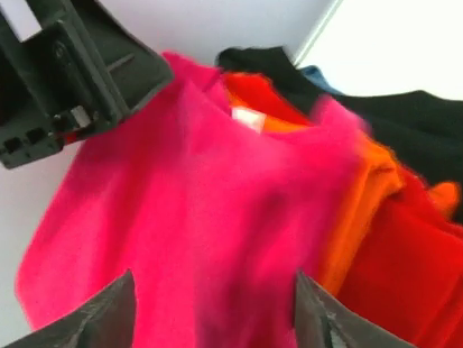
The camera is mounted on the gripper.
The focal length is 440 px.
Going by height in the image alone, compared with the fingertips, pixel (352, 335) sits lower.
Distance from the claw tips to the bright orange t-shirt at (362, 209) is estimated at 7.7 cm.
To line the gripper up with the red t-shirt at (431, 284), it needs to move 8.5 cm to the right.
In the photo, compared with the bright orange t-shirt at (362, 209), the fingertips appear lower.
